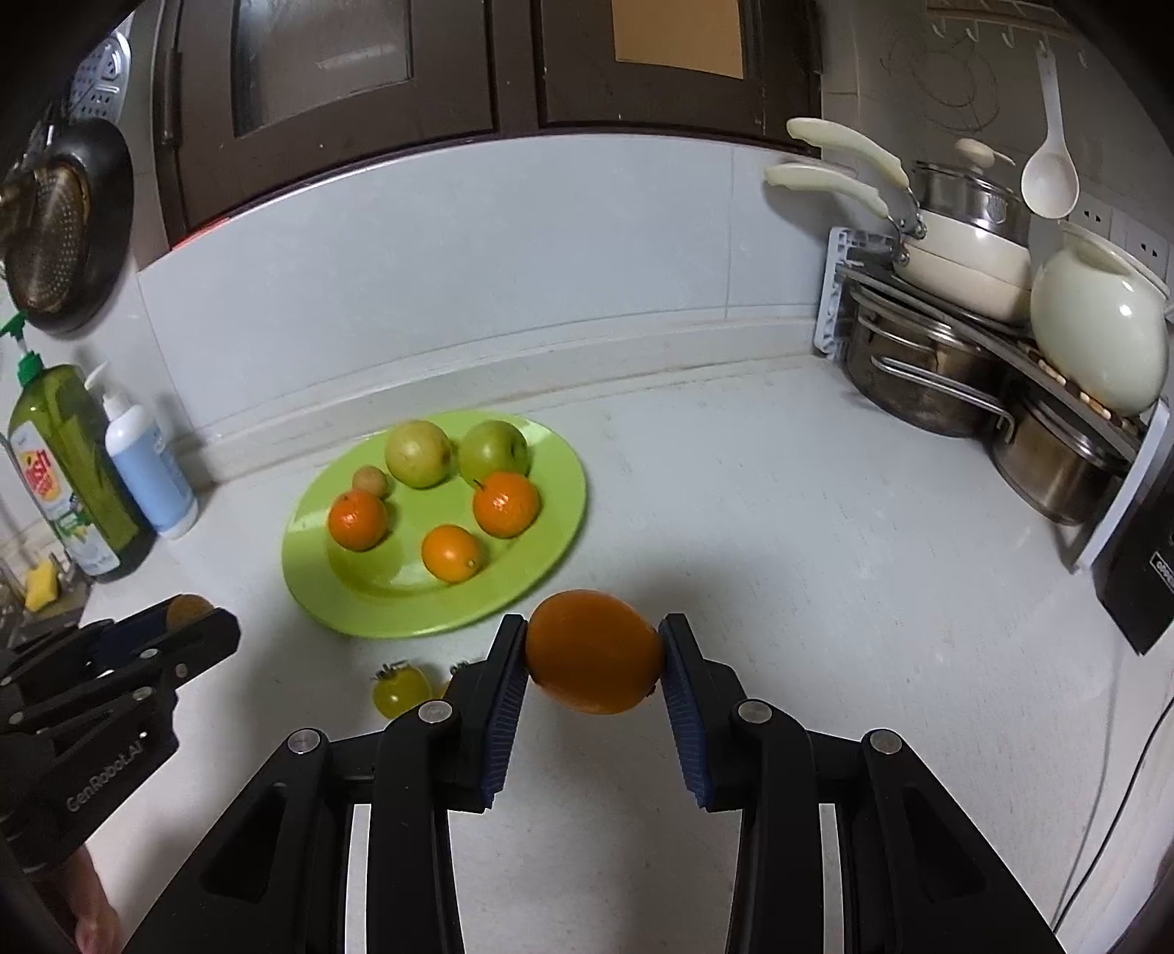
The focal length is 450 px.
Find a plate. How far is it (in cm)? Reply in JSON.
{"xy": [381, 594], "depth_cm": 24.6}
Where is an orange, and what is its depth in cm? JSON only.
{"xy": [593, 654], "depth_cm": 10.0}
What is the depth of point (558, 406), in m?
0.412
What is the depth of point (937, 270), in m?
0.291
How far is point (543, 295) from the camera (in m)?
0.386
